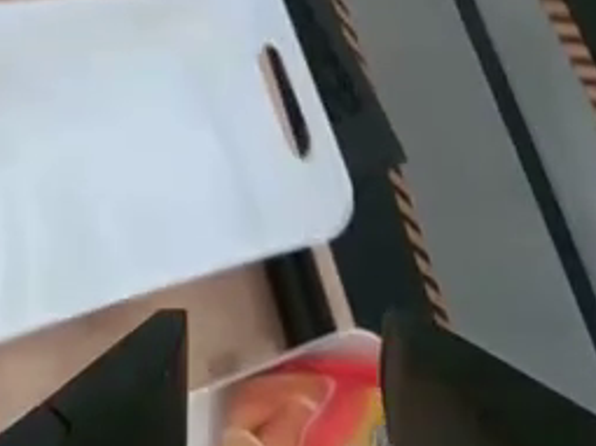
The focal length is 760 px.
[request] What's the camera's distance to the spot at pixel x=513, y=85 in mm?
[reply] 1917 millimetres or so.
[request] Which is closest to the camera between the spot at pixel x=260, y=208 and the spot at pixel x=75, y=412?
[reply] The nearer one is the spot at pixel x=75, y=412.
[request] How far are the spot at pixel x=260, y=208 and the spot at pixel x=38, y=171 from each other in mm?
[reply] They're about 109 millimetres apart.
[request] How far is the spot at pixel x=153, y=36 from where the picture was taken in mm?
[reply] Roughly 377 millimetres from the viewpoint.
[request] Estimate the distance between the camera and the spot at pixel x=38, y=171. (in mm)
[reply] Roughly 344 millimetres.
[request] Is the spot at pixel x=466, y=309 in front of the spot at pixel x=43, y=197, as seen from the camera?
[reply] No
